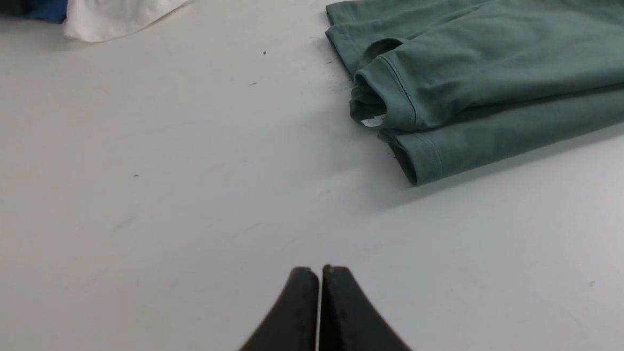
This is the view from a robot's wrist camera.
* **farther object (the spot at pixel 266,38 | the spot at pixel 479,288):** the spot at pixel 266,38
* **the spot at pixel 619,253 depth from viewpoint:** 33 cm
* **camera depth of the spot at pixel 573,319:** 31 cm
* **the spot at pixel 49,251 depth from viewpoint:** 38 cm
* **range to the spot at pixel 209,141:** 43 cm
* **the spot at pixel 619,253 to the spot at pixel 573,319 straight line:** 6 cm
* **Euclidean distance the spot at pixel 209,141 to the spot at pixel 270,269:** 14 cm
